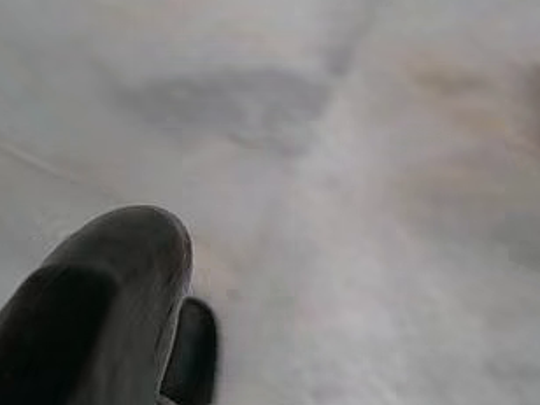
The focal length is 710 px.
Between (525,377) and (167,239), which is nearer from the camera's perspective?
(167,239)

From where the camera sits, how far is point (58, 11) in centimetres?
63.4

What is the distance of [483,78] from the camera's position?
25.37 inches

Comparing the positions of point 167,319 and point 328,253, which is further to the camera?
point 328,253

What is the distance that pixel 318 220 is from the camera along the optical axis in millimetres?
639

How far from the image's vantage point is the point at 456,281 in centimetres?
64.3

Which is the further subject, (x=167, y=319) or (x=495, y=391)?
(x=495, y=391)

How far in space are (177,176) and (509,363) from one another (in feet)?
1.144

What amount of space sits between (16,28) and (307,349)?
15.22 inches

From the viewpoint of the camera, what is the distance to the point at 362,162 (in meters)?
0.642

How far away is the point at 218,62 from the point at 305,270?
20.3cm

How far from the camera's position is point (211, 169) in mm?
639

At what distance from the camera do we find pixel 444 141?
0.644m

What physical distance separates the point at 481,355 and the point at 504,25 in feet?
1.000

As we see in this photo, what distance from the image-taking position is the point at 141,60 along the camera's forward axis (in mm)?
636

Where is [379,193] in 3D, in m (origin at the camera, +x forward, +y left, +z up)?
(0.642, -0.100, 0.008)

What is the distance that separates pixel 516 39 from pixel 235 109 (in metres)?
0.267

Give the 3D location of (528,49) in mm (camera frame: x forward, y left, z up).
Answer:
(646, -240, 141)

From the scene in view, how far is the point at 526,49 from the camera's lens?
645 millimetres

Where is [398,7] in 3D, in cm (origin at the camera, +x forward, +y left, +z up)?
(64.1, -11.8, 17.7)

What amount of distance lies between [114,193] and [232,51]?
0.542ft
